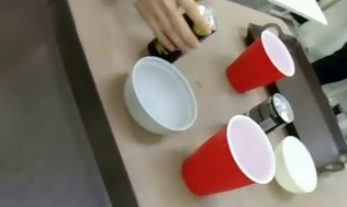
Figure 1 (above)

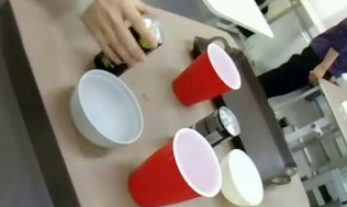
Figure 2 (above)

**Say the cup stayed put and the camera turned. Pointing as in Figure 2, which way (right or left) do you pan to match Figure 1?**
left

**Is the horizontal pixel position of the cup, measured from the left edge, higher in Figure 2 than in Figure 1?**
no

